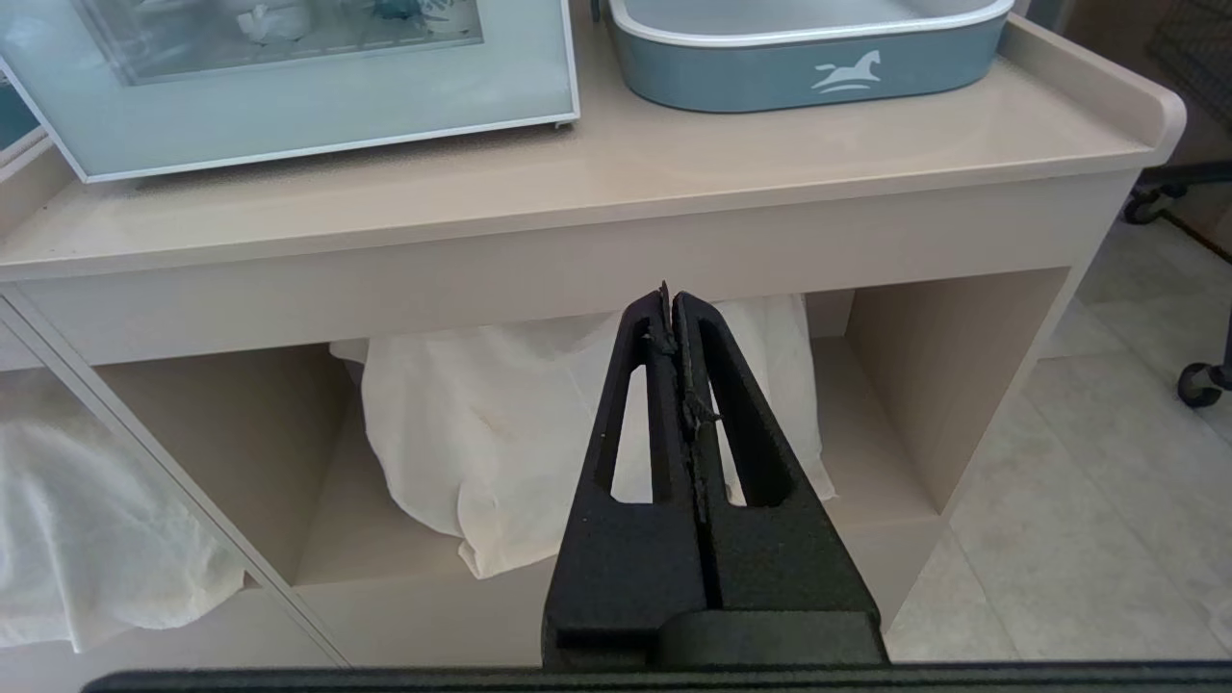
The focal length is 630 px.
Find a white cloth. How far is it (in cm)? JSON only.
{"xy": [117, 566], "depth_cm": 74.5}
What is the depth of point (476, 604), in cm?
81.9
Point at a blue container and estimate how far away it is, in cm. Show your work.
Pixel: (720, 56)
Opposite edges: (619, 56), (994, 56)
Size in pixels = 994 − 619 = 375 px
True size ≈ 31.3 cm
Depth = focal length × true size ÷ size in pixels = 630 × 31.3 ÷ 375 = 52.6 cm
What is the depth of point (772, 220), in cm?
44.7
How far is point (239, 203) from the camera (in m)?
0.455
